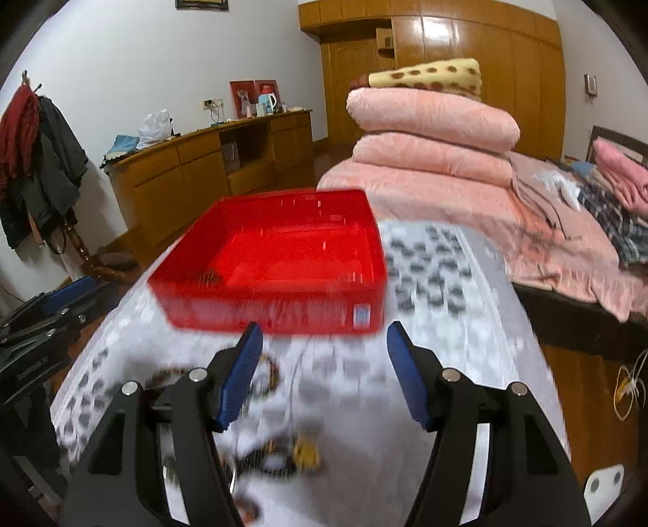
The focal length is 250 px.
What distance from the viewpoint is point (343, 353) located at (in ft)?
0.72

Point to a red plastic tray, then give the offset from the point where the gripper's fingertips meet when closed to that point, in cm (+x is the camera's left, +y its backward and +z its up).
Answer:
(267,316), offset (5.3, -9.0, -0.9)

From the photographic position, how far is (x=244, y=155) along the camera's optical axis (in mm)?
2042

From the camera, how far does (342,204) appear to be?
386mm

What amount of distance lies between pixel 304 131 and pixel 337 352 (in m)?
2.75

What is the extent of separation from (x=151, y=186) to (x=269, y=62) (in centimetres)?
218.8

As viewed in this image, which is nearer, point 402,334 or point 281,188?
point 402,334

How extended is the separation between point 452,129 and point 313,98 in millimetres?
3235

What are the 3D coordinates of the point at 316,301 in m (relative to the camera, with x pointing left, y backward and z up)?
(0.007, -0.206, -0.029)

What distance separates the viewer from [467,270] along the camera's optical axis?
294 mm

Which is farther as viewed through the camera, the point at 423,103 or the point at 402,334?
the point at 423,103

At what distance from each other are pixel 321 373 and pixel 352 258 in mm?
174

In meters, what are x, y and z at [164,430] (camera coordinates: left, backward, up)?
(0.143, -0.150, -0.145)

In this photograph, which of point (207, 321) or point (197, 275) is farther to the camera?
point (197, 275)

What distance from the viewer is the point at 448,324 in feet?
0.76

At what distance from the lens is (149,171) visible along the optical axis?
1.16 meters

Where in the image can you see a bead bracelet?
(267, 375)

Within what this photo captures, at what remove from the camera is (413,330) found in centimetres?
23.1

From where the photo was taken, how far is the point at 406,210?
2.288 feet
